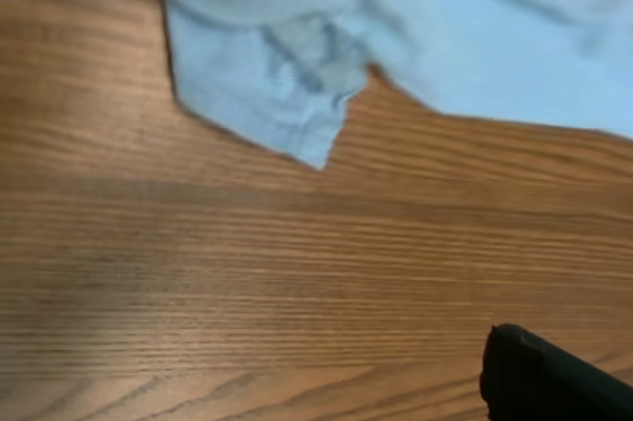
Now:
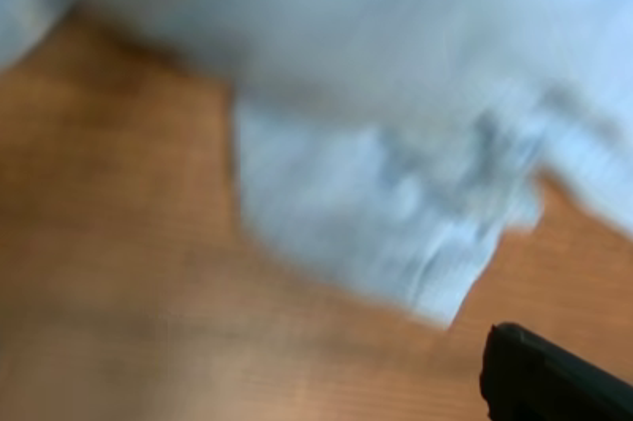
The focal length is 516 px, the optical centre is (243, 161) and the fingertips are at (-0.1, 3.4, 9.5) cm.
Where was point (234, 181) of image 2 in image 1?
[173, 70]
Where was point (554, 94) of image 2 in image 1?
[365, 0]
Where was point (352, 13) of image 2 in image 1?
out of view
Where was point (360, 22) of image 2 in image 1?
out of view
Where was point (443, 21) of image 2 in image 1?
out of view
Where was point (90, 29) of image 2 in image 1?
out of view
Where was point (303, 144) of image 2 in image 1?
[217, 42]
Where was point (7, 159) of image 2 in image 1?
[6, 58]
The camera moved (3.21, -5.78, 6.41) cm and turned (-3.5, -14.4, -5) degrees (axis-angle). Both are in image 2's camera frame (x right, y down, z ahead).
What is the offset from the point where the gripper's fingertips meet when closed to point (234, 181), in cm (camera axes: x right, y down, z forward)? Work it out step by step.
Same point in image 1: (173, 70)
Lens distortion: small
With the camera's turn undone = (173, 70) rotated by (3.5, 14.4, 5) degrees = (313, 37)
Shift in y = 37 − 181 = -144 px
Pixels from centre = 37 − 161 = -124 px
Depth = (focal length × move down − pixels from centre × move ahead) / shift = (516 × (-5.78) − (-124) × 6.41) / (-144) = (-2982.48 − (-794.84)) / (-144) = -2187.64 / (-144) = 15.2 cm
Right of the camera = (x − centre x) × depth / focal length = (234 − 243) × 15.2 / 516 = -0.3 cm
Down from the camera = (y − centre y) × depth / focal length = (181 − 161) × 15.2 / 516 = 0.6 cm
Offset = (right, down, depth) − fingertips = (-0.3, 0.6, 15.2) − (-0.1, 3.4, 9.5) = (-0.2, -2.8, 5.7) cm
Between the fingers? no
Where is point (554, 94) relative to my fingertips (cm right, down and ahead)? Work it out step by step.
Same point in image 1: (365, 0)
Lens distortion: small
With the camera's turn undone = (365, 0) rotated by (3.5, 14.4, 5) degrees = (536, -35)
Shift in y = -35 − 94 = -129 px
Pixels from centre = -35 − 161 = -196 px
Depth = (focal length × move down − pixels from centre × move ahead) / shift = (516 × (-5.78) − (-196) × 6.41) / (-129) = (-2982.48 − (-1256.36)) / (-129) = -1726.12 / (-129) = 13.4 cm
Right of the camera = (x − centre x) × depth / focal length = (554 − 243) × 13.4 / 516 = 8.1 cm
Down from the camera = (y − centre y) × depth / focal length = (94 − 161) × 13.4 / 516 = -1.7 cm
Offset = (right, down, depth) − fingertips = (8.1, -1.7, 13.4) − (-0.1, 3.4, 9.5) = (8.2, -5.1, 3.9) cm
Between the fingers? no
